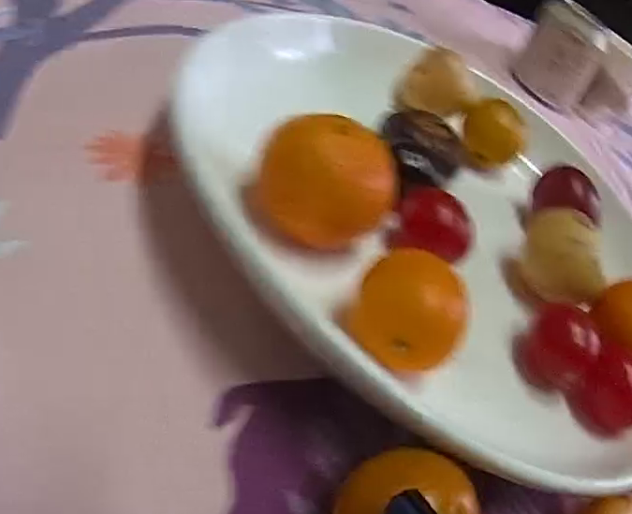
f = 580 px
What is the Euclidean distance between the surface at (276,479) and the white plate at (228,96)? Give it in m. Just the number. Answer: 0.149
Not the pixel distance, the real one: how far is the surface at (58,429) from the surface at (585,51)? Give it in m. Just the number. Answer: 0.480
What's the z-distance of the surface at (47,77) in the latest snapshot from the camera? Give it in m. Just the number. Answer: 0.228
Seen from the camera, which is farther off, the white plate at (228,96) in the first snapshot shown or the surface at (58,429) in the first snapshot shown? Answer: white plate at (228,96) in the first snapshot shown
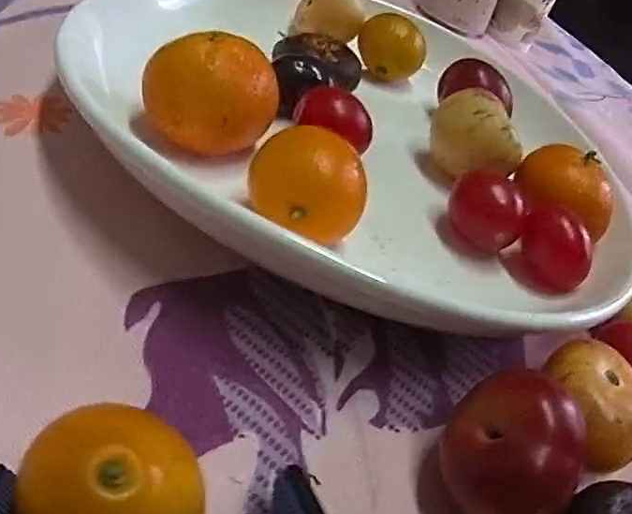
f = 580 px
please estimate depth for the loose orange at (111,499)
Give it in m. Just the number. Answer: 0.085
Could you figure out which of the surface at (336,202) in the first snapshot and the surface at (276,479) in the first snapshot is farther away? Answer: surface at (336,202) in the first snapshot
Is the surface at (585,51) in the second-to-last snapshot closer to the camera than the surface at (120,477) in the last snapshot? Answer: no
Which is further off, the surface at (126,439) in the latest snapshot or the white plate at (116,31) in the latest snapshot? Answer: white plate at (116,31) in the latest snapshot
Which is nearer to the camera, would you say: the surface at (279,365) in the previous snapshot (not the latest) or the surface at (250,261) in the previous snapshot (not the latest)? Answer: surface at (250,261) in the previous snapshot (not the latest)
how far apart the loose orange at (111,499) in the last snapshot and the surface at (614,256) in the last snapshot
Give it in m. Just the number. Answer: 0.211
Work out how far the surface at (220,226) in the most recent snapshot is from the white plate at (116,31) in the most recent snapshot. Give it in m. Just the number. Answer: 0.135
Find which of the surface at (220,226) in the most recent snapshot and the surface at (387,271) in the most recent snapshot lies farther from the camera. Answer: surface at (387,271) in the most recent snapshot
